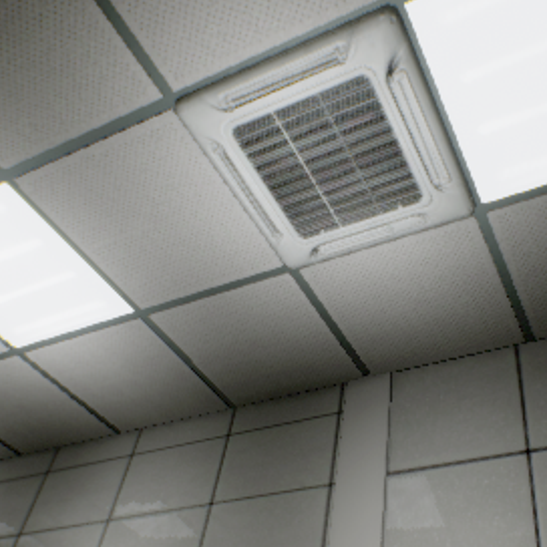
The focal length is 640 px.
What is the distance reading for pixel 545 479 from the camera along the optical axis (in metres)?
2.84

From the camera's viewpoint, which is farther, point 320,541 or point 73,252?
point 73,252

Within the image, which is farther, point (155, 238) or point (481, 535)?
point (155, 238)

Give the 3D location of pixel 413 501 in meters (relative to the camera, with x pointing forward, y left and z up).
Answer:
(3.14, -0.72, -1.18)

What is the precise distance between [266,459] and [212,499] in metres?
0.41

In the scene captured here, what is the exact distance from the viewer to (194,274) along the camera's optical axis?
3535 mm

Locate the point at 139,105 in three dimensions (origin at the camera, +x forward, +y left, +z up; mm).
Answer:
(2895, 539, 690)

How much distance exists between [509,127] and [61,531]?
379 centimetres

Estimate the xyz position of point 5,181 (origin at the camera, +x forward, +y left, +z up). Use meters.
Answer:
(3.35, 1.26, 0.42)

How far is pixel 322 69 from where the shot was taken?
2.56m

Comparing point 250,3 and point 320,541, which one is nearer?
point 250,3

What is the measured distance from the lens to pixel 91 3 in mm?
2634

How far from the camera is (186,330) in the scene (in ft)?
12.7

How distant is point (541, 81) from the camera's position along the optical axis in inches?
96.9

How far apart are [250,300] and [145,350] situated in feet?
2.86

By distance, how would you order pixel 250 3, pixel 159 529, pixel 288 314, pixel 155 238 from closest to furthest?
pixel 250 3, pixel 155 238, pixel 288 314, pixel 159 529

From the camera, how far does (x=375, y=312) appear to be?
349 cm

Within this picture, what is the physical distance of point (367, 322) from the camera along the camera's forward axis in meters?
3.56

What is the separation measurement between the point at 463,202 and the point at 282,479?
6.32 feet

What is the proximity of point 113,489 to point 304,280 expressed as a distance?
84.3 inches

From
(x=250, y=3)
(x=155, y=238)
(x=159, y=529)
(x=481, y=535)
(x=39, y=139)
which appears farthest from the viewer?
(x=159, y=529)

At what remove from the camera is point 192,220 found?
3277 mm

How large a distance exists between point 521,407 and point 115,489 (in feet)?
9.08
